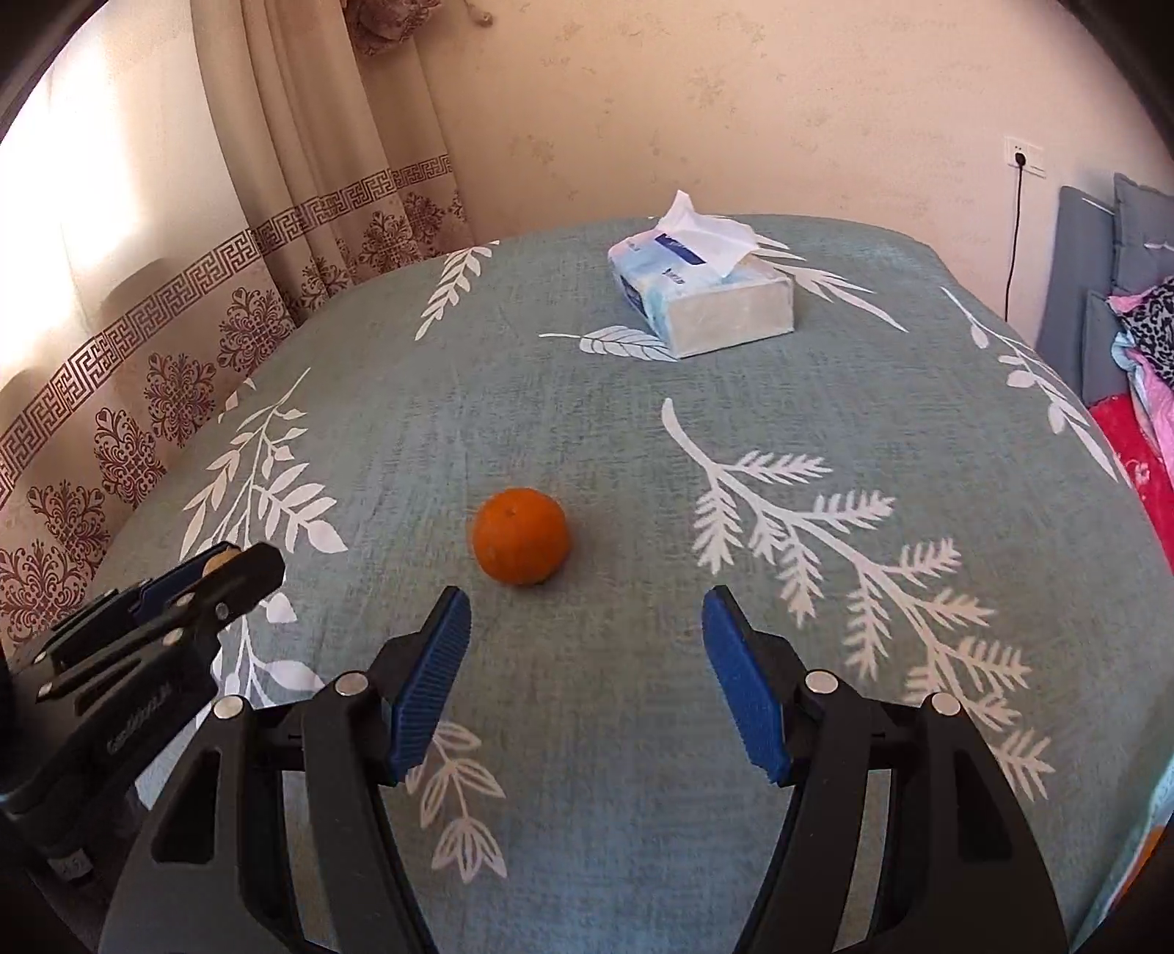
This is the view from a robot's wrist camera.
- Could you estimate how far the round orange seen at (x=519, y=534) is from the camera?
A) 5 cm B) 9 cm C) 17 cm D) 33 cm
- C
- Not the length, the width: how wide is the round orange seen at (x=519, y=534)?
A) 6 cm B) 4 cm C) 17 cm D) 10 cm
- B
